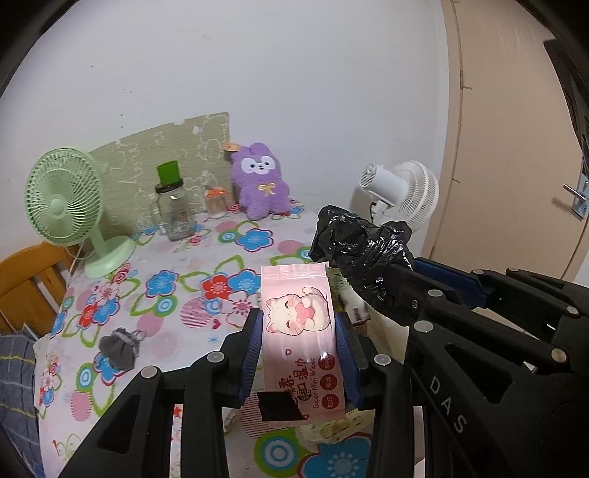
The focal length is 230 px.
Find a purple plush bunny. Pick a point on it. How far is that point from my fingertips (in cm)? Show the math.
Where the fingertips would meet: pixel (296, 316), depth ≈ 13.1 cm
Purple plush bunny: pixel (256, 176), depth ≈ 54.2 cm
Forward = object depth - fingertip depth = 54.2 - 13.1 = 41.1 cm
Right of the fingertips ≈ -10.1 cm
Down from the fingertips ≈ -23.8 cm
Total distance = sqrt(forward^2 + right^2 + down^2) = sqrt(41.1^2 + (-10.1)^2 + (-23.8)^2) = 48.6 cm
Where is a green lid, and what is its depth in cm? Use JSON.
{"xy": [168, 173], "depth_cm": 42.0}
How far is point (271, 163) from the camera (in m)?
0.567
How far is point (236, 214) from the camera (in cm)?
59.9
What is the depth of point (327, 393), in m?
0.097
